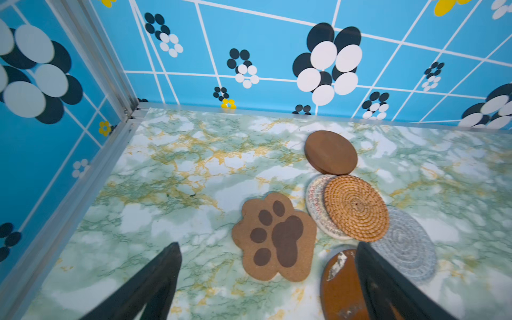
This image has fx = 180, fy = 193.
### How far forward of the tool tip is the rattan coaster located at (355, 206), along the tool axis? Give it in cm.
16.3 cm from the fingertips.

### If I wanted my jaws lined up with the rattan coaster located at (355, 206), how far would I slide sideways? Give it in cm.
Roughly 15.0 cm to the right for the rattan coaster located at (355, 206).

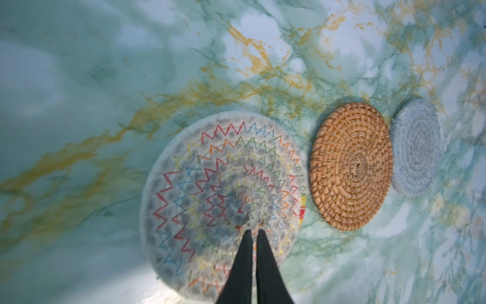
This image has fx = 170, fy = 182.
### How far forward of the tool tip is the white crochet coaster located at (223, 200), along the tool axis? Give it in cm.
1.4 cm from the fingertips.

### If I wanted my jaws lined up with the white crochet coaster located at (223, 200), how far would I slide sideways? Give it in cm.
Roughly 1.7 cm to the left for the white crochet coaster located at (223, 200).

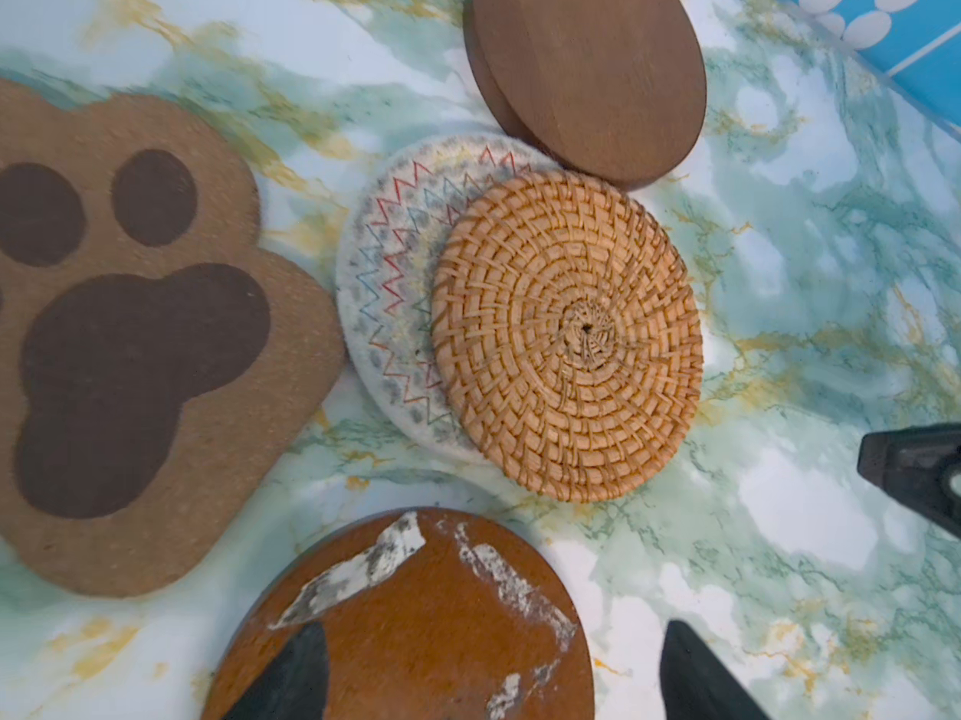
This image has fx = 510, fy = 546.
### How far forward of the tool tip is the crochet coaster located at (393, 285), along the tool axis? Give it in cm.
9.0 cm from the fingertips.

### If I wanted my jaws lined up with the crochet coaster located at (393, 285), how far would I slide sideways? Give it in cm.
Roughly 2.8 cm to the left for the crochet coaster located at (393, 285).

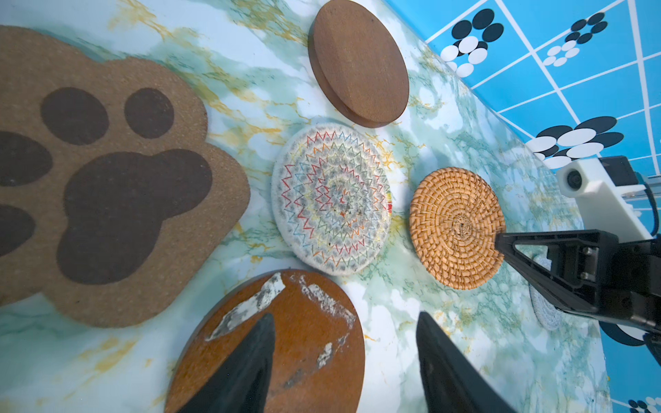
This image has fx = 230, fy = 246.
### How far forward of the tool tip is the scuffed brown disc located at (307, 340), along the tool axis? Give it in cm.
2.4 cm from the fingertips.

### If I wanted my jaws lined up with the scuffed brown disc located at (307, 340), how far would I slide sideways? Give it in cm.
Roughly 2.1 cm to the left for the scuffed brown disc located at (307, 340).

